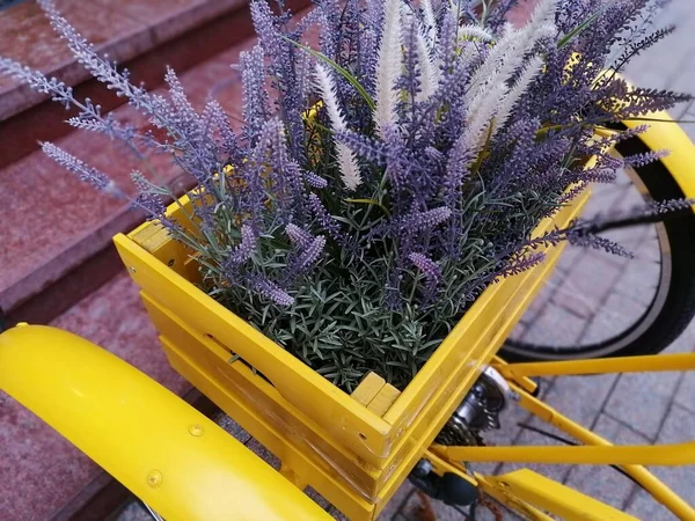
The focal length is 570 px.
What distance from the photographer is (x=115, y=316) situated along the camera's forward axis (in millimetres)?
1462

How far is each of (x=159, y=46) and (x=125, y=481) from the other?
4.54ft

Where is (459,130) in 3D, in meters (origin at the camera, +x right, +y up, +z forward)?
(0.13, 0.16, 0.69)

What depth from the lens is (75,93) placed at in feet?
5.00

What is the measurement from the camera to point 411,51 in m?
0.55

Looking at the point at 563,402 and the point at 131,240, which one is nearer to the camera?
the point at 131,240

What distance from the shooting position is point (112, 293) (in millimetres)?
1502

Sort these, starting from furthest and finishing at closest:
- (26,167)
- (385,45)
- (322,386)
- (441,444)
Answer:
1. (26,167)
2. (441,444)
3. (322,386)
4. (385,45)

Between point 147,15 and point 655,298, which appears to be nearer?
point 655,298

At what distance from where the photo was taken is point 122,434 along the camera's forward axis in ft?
2.32

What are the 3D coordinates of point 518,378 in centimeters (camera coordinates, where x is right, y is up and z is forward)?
(38, -26, 128)

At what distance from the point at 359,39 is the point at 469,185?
0.83 ft

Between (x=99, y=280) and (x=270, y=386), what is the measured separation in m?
0.86

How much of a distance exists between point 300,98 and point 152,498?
20.6 inches

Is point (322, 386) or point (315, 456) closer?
point (322, 386)

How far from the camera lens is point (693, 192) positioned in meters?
1.09

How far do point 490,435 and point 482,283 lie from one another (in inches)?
36.7

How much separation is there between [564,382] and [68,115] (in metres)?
1.61

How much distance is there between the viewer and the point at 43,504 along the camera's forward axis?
120 cm

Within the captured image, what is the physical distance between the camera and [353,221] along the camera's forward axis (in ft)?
2.61

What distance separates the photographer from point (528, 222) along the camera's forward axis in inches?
34.7

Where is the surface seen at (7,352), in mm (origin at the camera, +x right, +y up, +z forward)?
(-481, -130, 812)

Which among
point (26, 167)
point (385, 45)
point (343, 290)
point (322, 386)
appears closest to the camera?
point (385, 45)
